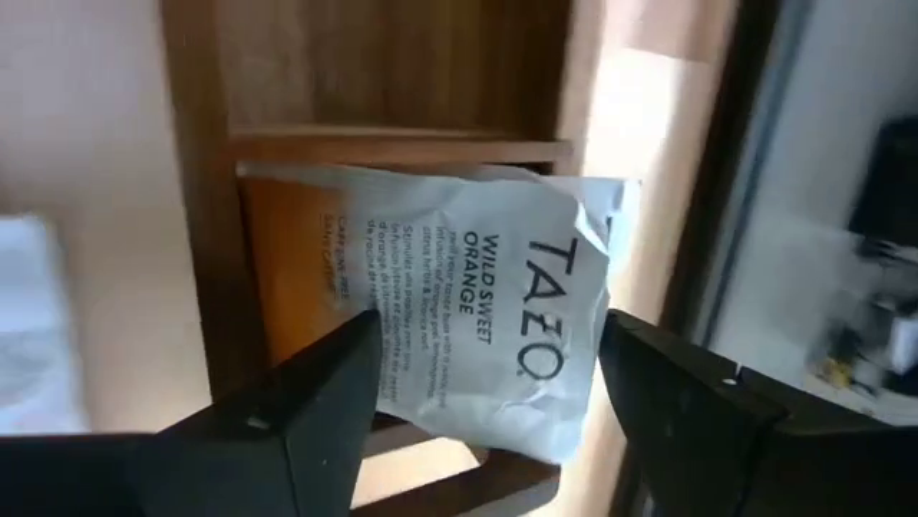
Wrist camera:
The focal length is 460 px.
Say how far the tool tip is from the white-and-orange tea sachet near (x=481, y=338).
1.1 cm
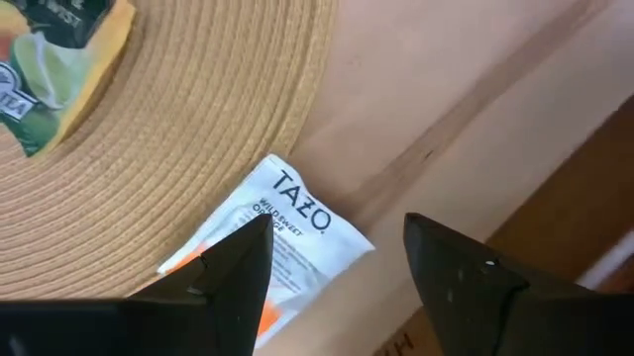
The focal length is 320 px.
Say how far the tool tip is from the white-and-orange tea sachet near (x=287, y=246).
5.1 cm
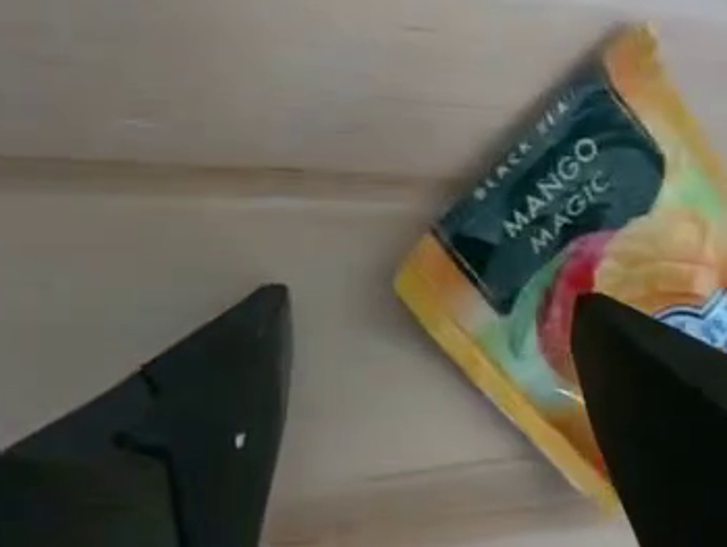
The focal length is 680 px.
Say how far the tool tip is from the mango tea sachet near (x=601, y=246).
3.3 cm
